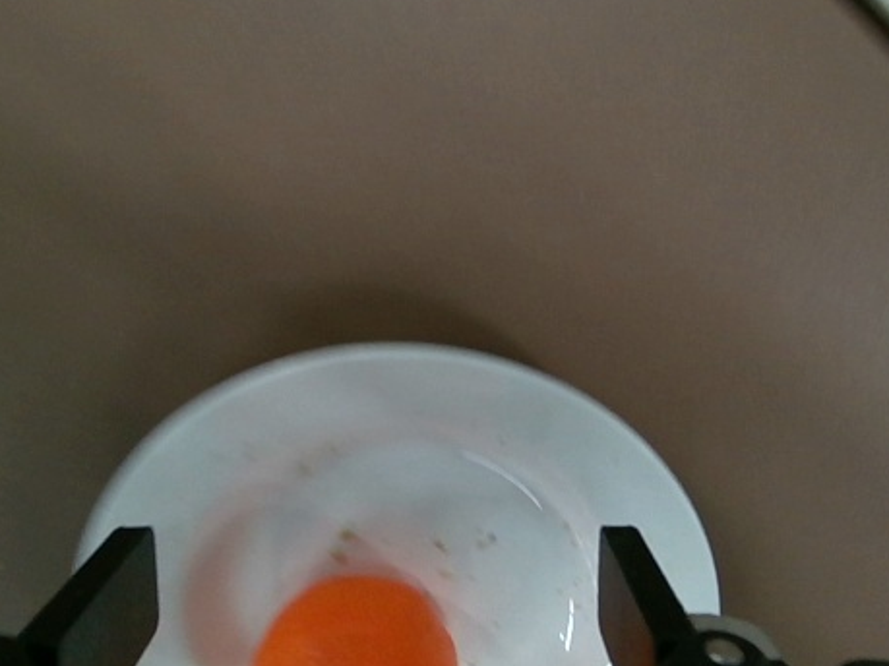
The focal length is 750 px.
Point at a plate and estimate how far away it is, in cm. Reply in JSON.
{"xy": [461, 473], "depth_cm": 28.3}
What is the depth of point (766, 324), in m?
0.275
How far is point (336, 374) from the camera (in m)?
0.248
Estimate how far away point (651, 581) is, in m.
0.125
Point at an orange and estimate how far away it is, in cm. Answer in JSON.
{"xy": [363, 645], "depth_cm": 25.9}
